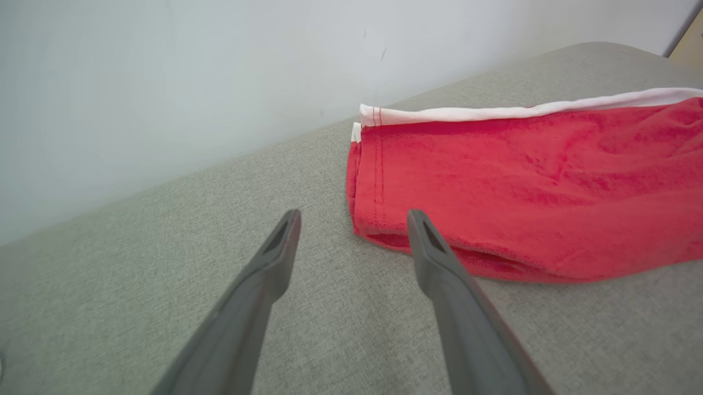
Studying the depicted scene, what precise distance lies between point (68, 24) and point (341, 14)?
288 millimetres

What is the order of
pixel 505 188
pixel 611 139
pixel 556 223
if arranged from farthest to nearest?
1. pixel 611 139
2. pixel 505 188
3. pixel 556 223

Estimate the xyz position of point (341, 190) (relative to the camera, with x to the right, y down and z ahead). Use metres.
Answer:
(-0.005, 0.001, 0.200)

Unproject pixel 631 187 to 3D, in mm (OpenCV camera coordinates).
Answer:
(175, -1, 158)

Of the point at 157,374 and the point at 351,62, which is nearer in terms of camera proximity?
the point at 157,374

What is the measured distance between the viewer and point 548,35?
0.557m

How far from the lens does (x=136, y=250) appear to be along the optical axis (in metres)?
0.183

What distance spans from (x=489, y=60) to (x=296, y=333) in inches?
23.41

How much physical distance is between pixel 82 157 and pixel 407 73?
1.541 feet

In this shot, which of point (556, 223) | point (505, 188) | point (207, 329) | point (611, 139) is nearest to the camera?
point (207, 329)

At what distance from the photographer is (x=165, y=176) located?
1.218 ft

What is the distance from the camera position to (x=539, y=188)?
0.533ft

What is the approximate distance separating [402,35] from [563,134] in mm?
298

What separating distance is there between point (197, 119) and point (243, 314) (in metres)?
0.350

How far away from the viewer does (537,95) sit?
276mm

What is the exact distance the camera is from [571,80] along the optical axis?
29.4 centimetres

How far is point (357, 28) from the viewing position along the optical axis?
0.369 m

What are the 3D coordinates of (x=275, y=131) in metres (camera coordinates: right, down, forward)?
(-0.111, -0.089, 0.409)

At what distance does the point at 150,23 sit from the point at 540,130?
375mm

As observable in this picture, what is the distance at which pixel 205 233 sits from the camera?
18.6cm

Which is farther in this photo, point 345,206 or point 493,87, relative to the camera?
point 493,87

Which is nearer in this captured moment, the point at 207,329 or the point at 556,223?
the point at 207,329

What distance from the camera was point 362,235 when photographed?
0.168 m
